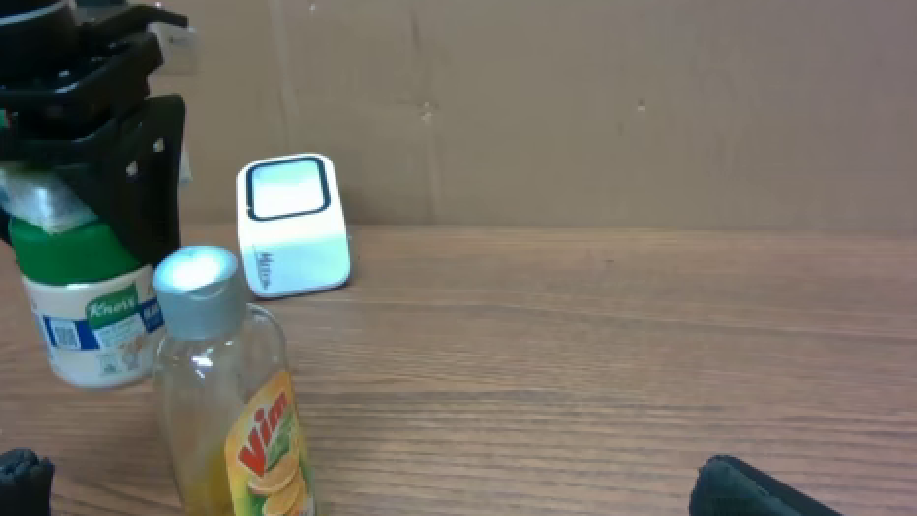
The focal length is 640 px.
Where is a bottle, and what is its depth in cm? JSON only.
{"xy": [221, 369], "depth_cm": 23.5}
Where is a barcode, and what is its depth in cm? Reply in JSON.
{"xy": [63, 329], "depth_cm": 28.1}
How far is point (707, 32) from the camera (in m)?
0.52
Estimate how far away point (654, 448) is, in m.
0.35
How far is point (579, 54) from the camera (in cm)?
55.1
